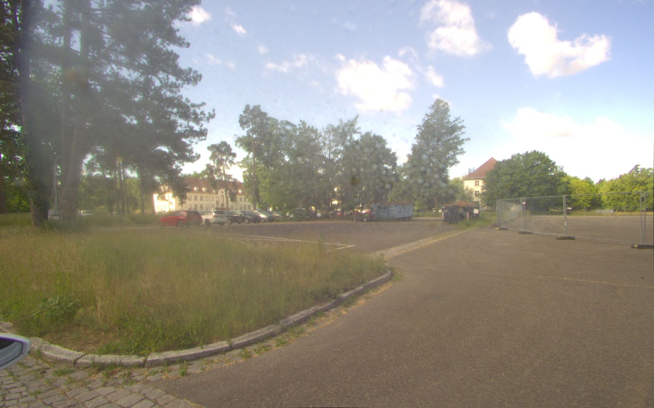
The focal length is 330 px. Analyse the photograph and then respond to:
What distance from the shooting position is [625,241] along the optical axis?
47.4ft

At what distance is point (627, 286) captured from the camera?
6567mm

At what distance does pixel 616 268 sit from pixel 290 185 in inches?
1070

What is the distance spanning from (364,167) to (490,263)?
85.8 ft

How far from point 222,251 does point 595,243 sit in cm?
1482

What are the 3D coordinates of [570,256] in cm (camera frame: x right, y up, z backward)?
(752, -139, -1036)

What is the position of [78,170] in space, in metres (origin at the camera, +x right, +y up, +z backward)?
(-13.74, 2.13, -18.46)

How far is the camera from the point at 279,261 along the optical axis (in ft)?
21.5

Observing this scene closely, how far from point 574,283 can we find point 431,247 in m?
6.53

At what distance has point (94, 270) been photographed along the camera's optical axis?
550cm

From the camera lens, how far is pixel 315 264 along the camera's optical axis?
284 inches

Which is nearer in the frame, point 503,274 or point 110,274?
point 110,274

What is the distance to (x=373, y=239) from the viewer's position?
16.0 meters

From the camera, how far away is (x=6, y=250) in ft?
21.5

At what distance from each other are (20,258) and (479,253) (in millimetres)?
11752

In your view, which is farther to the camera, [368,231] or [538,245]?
[368,231]

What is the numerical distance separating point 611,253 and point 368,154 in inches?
921

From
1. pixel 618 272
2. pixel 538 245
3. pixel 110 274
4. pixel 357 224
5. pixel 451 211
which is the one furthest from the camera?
pixel 451 211

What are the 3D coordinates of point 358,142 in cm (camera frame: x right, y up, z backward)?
(302, 638, -3285)

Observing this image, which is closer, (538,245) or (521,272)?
(521,272)

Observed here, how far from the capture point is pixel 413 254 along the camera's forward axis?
11.2 metres

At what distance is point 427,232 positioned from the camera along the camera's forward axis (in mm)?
21119

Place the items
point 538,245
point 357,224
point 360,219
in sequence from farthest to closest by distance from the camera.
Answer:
point 360,219 > point 357,224 > point 538,245
